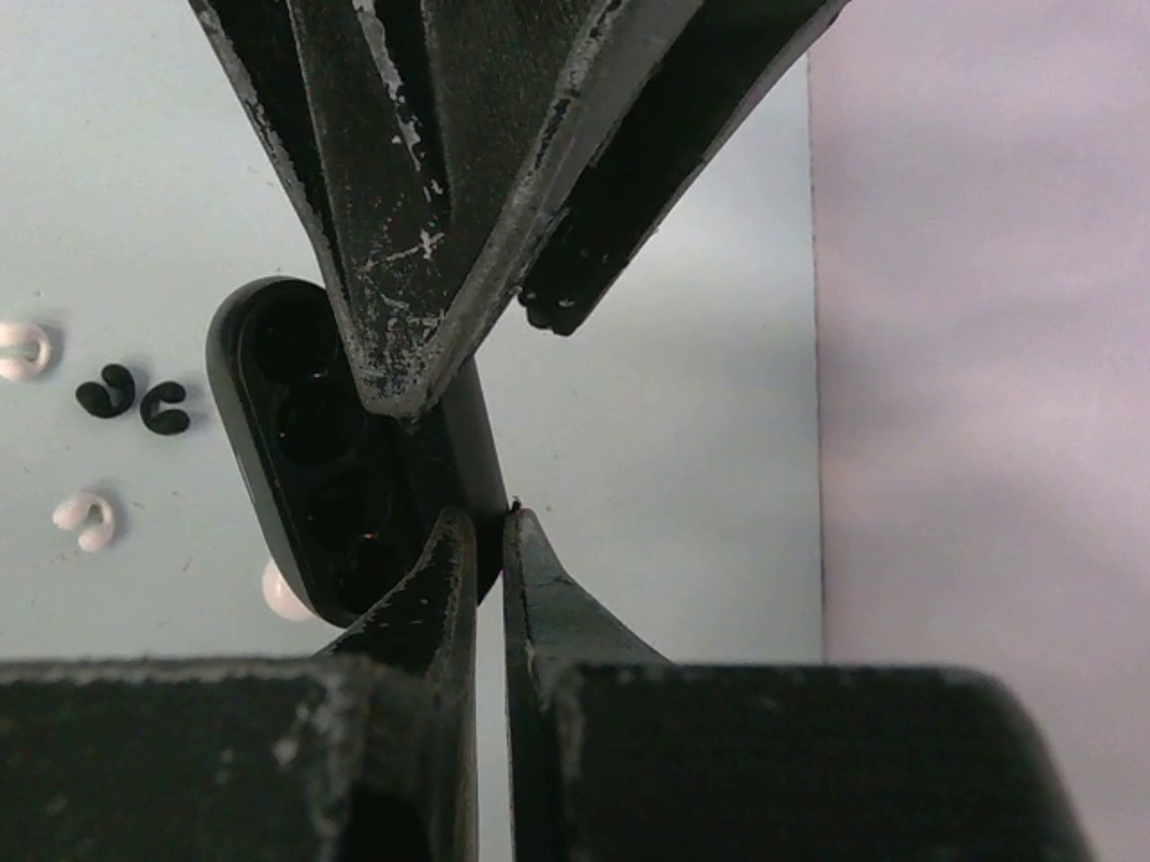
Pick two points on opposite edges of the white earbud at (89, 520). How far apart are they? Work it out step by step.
True size: about 2.7 cm
Edge pixels: (68, 500), (110, 541)
Size in pixels = sqrt((110 - 68)^2 + (541 - 500)^2) = 59 px
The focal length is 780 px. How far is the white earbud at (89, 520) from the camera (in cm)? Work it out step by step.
Depth = focal length * true size / size in pixels = 780 * 2.7 / 59 = 35.7 cm
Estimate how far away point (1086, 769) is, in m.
0.440
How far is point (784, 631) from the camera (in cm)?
57.6
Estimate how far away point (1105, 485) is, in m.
0.438
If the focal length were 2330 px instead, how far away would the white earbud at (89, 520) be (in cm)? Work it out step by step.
Depth = focal length * true size / size in pixels = 2330 * 2.7 / 59 = 106.6 cm
